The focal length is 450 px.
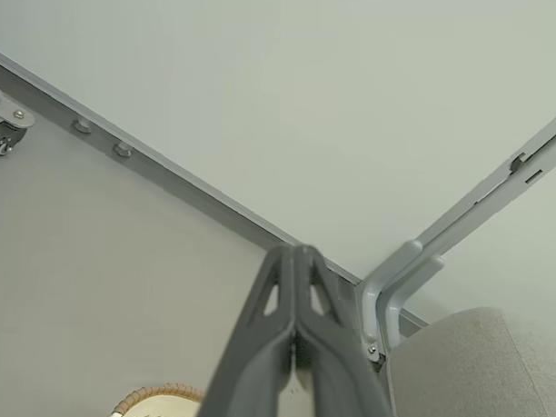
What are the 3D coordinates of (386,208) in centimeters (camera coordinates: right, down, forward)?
(21.9, 0.1, 89.7)

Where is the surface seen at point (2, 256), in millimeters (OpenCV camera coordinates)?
(-378, 66, 606)

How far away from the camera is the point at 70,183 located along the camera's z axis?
2.550 ft

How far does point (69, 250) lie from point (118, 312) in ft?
0.41

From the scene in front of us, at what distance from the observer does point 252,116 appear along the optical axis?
2.656 ft

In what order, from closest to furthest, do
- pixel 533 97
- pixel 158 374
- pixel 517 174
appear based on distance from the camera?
pixel 158 374 < pixel 533 97 < pixel 517 174

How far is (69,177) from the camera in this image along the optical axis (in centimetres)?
78.4

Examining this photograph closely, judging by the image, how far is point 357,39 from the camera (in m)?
0.73

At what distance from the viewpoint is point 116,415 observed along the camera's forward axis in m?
0.40

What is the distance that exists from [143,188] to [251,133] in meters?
0.24

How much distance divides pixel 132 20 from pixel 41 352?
0.52 metres

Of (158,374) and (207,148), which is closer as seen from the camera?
(158,374)

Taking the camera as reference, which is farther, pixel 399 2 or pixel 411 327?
pixel 411 327

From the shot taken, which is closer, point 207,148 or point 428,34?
point 428,34

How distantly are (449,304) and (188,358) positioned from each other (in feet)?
2.10

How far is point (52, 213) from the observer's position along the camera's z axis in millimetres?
709

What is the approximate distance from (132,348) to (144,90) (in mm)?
440

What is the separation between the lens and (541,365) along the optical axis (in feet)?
1.97

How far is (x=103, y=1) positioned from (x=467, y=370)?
31.08 inches

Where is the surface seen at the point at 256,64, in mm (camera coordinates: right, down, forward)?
(-34, -240, 759)

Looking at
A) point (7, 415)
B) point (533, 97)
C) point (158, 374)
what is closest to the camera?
point (7, 415)

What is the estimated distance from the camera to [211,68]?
2.514 ft

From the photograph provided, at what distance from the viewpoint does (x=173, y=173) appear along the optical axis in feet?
3.20
